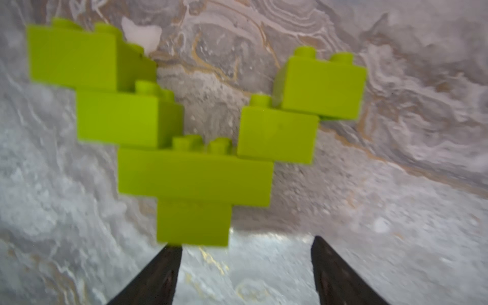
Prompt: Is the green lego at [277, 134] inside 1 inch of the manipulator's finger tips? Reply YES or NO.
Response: NO

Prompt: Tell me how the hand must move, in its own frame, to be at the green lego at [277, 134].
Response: right by 1.3 cm; up by 6.1 cm; forward by 0.5 cm

